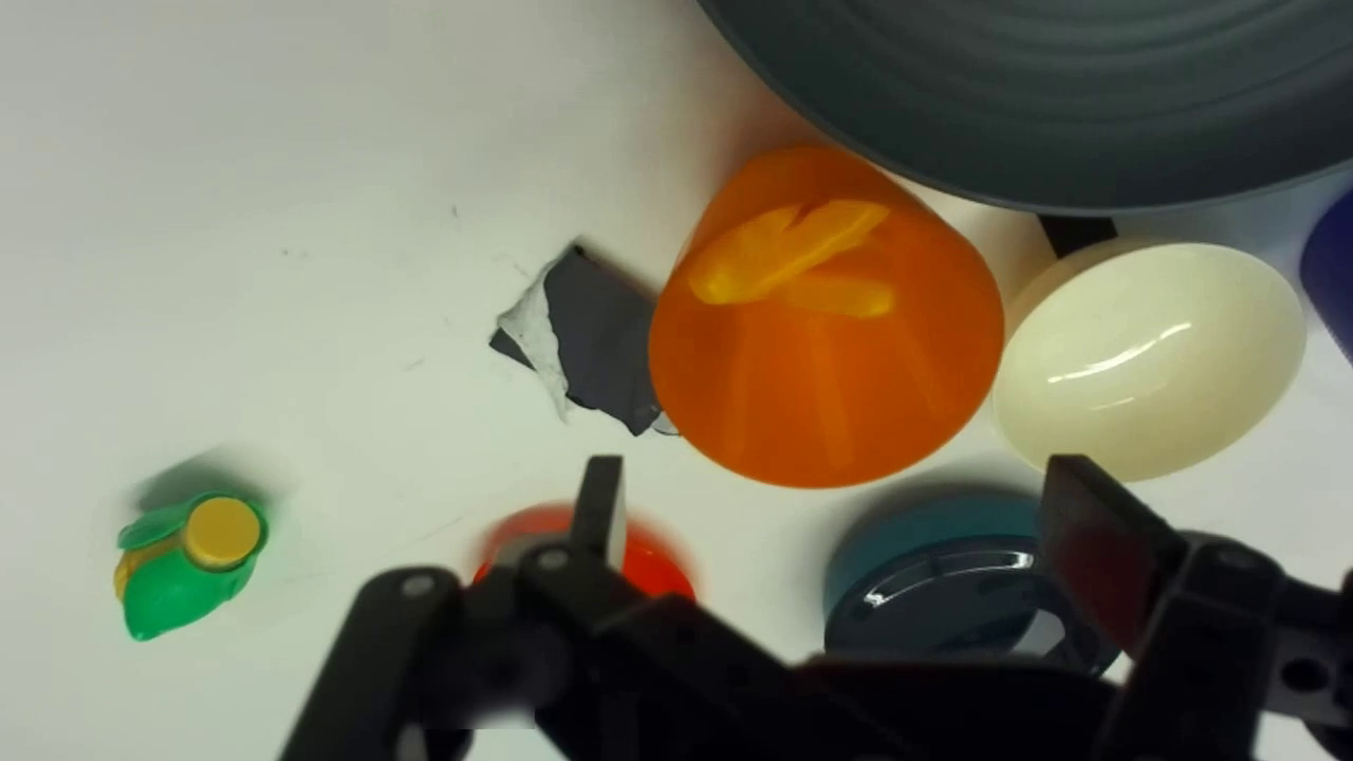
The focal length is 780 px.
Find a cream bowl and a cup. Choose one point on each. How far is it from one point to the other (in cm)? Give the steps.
Cream bowl: at (1152, 360), depth ≈ 24.4 cm
Cup: at (825, 392), depth ≈ 18.4 cm
Offset across the image ≈ 11.5 cm
Depth offset = 24.4 - 18.4 = 6.0 cm
Distance = √(offset across the image² + depth offset²) = √(11.5² + 6.0²) = 13.0 cm
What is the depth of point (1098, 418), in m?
0.251
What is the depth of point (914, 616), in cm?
28.8
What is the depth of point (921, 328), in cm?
17.4
